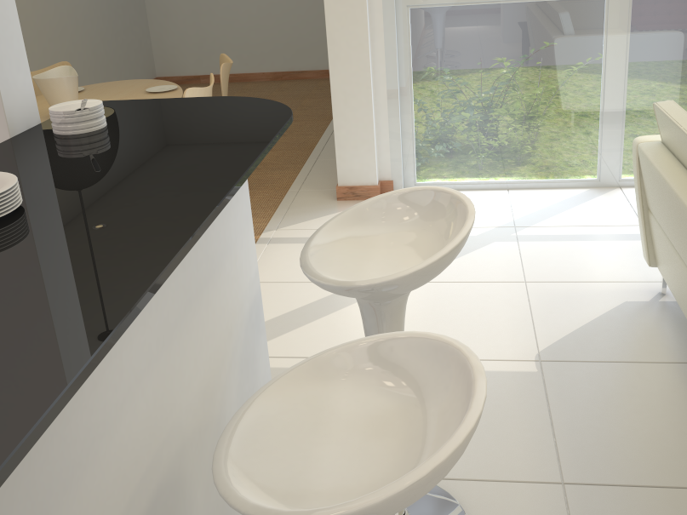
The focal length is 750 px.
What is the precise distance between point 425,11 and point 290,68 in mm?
4535

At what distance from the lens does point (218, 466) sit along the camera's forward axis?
3.96 feet

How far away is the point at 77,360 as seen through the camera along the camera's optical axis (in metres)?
0.92

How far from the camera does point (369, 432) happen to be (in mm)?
1270

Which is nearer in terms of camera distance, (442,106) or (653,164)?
(653,164)

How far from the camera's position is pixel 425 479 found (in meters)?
1.03

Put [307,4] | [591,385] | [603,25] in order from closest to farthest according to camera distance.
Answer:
1. [591,385]
2. [603,25]
3. [307,4]

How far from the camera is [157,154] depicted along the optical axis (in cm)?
173

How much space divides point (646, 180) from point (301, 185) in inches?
104

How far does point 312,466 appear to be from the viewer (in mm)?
1206

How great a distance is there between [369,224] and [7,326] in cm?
118

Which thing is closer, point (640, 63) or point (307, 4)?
point (640, 63)

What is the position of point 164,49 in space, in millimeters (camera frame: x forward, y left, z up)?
(8926, 2153, 2498)

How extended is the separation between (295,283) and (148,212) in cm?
247

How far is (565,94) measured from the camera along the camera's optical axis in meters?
4.57

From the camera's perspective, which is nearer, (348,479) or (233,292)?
(348,479)

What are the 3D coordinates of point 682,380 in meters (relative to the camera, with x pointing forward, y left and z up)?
(2.84, -1.26, -0.46)

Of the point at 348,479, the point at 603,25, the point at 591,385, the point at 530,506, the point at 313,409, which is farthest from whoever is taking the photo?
the point at 603,25

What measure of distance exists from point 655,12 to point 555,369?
2.50 m

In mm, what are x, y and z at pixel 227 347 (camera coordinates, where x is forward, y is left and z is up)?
(1796, 272, -211)

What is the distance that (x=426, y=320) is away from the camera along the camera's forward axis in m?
3.39

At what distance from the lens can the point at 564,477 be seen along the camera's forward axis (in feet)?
7.98

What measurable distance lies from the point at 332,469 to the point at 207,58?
8326 mm
